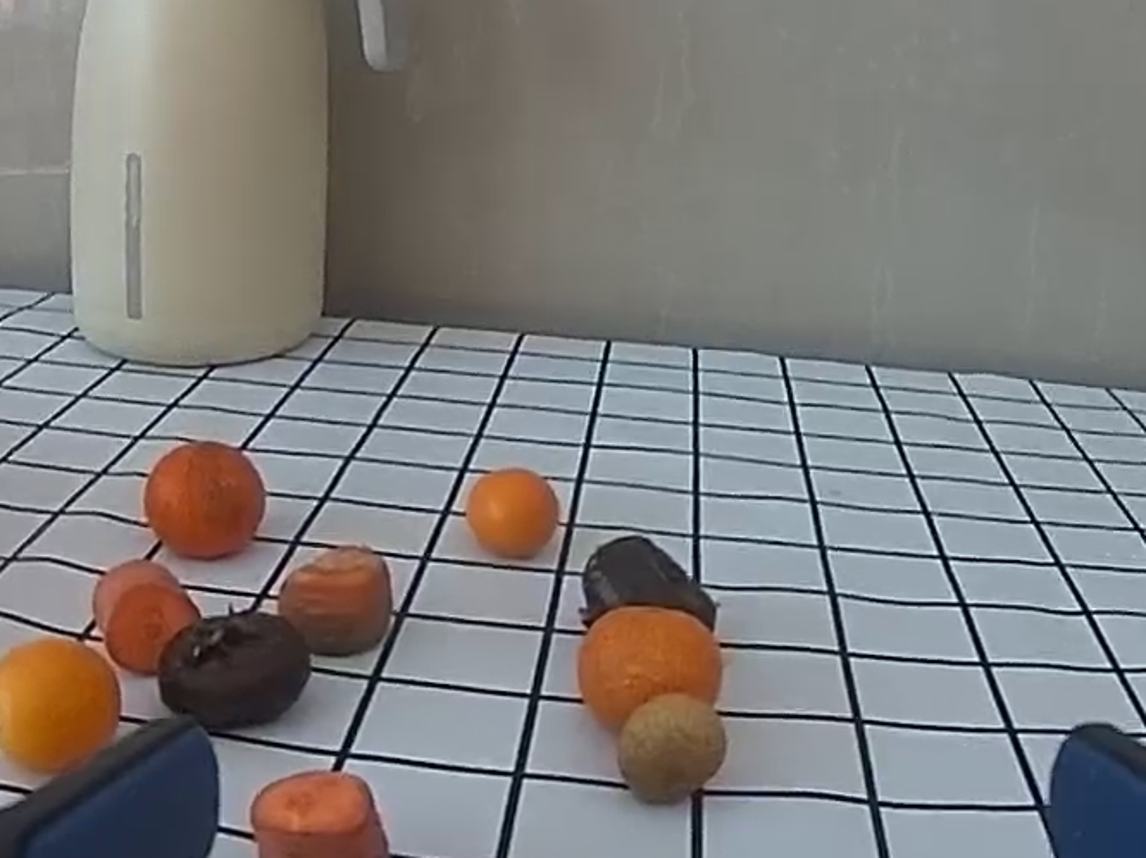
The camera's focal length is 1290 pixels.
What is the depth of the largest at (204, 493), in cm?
43.0
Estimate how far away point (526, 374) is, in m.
0.63
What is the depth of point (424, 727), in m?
0.34
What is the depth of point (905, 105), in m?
0.67
